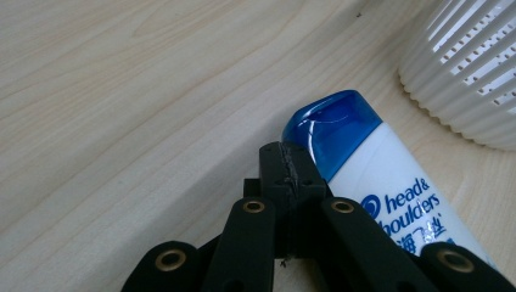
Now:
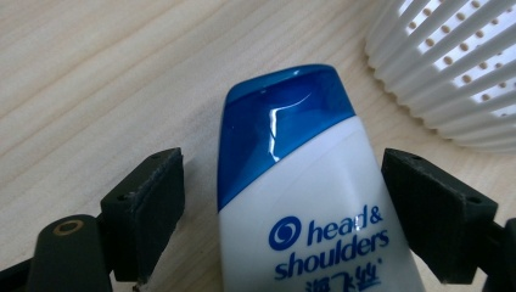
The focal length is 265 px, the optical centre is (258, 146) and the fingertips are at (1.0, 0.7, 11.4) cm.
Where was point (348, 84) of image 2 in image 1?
[390, 105]
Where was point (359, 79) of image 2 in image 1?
[398, 101]
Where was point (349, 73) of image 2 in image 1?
[390, 97]
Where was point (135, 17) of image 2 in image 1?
[229, 56]
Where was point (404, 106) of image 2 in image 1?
[435, 117]
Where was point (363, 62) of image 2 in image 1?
[399, 89]
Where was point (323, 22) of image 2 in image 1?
[364, 62]
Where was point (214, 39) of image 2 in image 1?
[290, 72]
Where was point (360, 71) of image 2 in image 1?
[398, 95]
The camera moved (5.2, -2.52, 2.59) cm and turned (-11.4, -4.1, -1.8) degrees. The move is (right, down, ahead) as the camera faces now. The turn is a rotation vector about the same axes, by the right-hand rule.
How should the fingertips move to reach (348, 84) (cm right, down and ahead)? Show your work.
Same point in image 1: (390, 105)
Lens distortion: small
With the camera's turn undone = (390, 105) rotated by (11.4, 4.1, 1.8) degrees = (425, 51)
Disparity in x = 425 - 348 = 77 px
Pixels from centre = 425 - 258 = 167 px
Depth = (focal length * move right - pixels from centre * move ahead) / disparity = (265 * 5.2 - 167 * 2.59) / 77 = (1378 - 432.53) / 77 = 945.47 / 77 = 12.3 cm
Right of the camera = (x - centre x) * depth / focal length = (348 - 258) * 12.3 / 265 = 4.2 cm
Down from the camera = (y - centre y) * depth / focal length = (84 - 146) * 12.3 / 265 = -2.9 cm
From the fingertips = (right, down, depth) - fingertips = (4.2, -2.9, 12.3) - (1.0, 0.7, 11.4) = (3.2, -3.6, 0.9) cm
Between the fingers? no
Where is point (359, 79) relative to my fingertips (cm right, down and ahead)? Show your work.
Same point in image 1: (398, 101)
Lens distortion: small
With the camera's turn undone = (398, 101) rotated by (11.4, 4.1, 1.8) degrees = (435, 46)
Disparity in x = 435 - 359 = 76 px
Pixels from centre = 435 - 258 = 177 px
Depth = (focal length * move right - pixels from centre * move ahead) / disparity = (265 * 5.2 - 177 * 2.59) / 76 = (1378 - 458.43) / 76 = 919.57 / 76 = 12.1 cm
Right of the camera = (x - centre x) * depth / focal length = (359 - 258) * 12.1 / 265 = 4.6 cm
Down from the camera = (y - centre y) * depth / focal length = (79 - 146) * 12.1 / 265 = -3.1 cm
From the fingertips = (right, down, depth) - fingertips = (4.6, -3.1, 12.1) - (1.0, 0.7, 11.4) = (3.6, -3.8, 0.7) cm
Between the fingers? no
